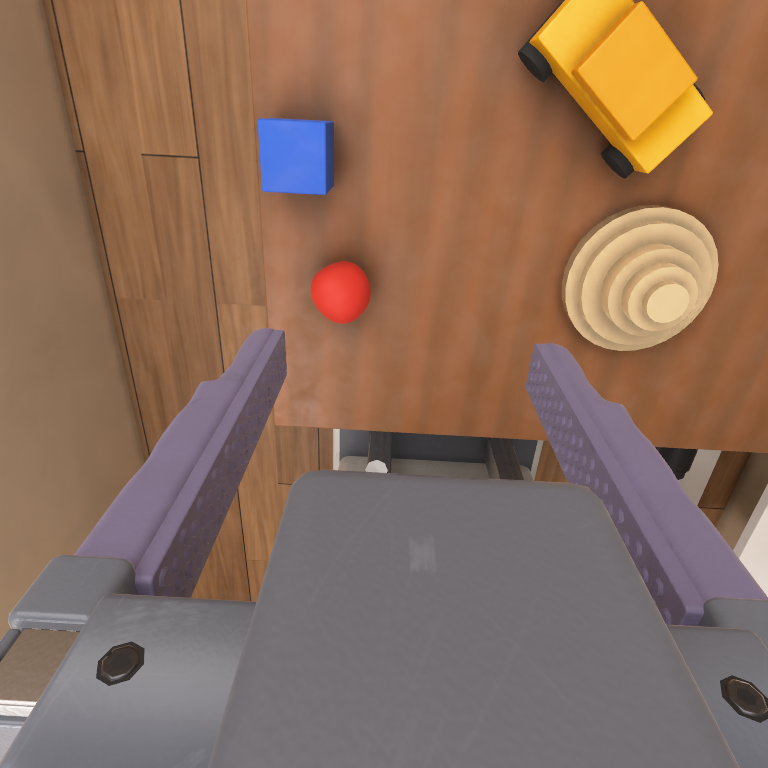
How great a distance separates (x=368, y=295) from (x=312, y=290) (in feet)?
0.177

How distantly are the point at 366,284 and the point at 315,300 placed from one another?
5.1 centimetres

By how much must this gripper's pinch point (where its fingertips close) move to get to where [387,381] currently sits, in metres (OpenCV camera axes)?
(-0.004, 0.005, 0.401)

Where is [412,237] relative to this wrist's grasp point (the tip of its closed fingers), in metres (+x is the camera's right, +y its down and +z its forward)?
(0.020, -0.135, 0.325)

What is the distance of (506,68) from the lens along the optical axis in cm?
42.5

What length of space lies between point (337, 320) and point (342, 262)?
2.19 inches

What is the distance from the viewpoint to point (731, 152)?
17.68 inches

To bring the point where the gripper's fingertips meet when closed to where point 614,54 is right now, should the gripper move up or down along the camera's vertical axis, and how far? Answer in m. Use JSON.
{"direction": "up", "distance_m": 0.228}

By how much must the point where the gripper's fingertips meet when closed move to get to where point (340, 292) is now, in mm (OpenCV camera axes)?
(-48, -76, 295)

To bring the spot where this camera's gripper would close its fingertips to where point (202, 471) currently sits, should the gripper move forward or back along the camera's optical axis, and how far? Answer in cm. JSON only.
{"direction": "back", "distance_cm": 6.9}

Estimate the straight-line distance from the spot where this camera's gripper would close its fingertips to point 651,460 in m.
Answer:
0.082

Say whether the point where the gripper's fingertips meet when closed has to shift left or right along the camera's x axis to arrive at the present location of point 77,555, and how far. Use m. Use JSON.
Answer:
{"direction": "left", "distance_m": 0.056}

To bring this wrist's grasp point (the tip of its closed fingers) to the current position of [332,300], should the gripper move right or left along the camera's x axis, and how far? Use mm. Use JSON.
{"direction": "left", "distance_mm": 56}

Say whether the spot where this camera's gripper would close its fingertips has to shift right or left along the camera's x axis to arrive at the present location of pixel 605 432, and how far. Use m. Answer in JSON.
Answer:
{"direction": "right", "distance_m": 0.044}

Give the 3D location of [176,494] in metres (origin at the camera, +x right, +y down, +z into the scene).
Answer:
(-0.038, 0.020, 0.092)

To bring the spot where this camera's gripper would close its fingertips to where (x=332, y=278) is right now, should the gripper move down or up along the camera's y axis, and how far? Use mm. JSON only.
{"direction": "up", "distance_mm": 89}

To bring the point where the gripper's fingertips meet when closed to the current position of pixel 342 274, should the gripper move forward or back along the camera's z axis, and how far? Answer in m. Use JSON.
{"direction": "forward", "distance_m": 0.299}

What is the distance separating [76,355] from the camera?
127.2 cm

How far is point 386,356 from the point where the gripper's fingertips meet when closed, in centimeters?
38.7

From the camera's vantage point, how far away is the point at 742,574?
8.2cm
